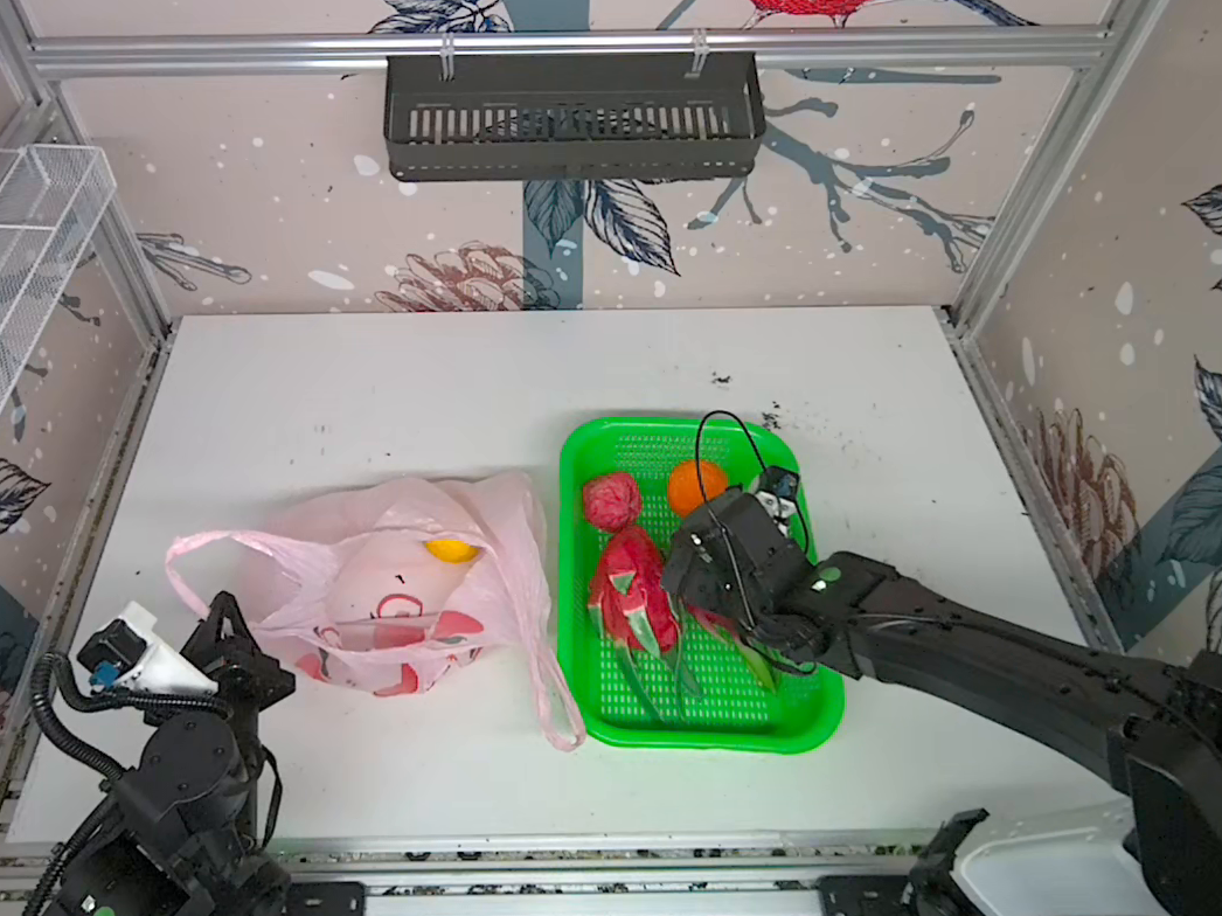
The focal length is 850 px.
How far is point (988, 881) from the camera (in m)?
0.61
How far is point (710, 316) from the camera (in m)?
1.26
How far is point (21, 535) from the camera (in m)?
0.97
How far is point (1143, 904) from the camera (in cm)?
49.8
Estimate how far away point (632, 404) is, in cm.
114.7
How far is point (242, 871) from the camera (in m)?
0.66
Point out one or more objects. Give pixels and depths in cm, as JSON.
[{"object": "black hanging wire basket", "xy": [494, 117], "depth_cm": 110.3}]
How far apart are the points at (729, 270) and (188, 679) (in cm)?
91.9
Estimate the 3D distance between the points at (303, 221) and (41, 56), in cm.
35.0
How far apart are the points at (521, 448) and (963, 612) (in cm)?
60.3
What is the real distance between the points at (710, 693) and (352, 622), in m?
0.40
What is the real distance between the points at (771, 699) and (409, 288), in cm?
73.9
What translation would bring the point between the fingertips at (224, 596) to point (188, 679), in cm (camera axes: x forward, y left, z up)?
-10.4, -0.9, -3.6
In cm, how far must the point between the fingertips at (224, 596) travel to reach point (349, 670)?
12.9
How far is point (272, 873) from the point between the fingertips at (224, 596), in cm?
21.9
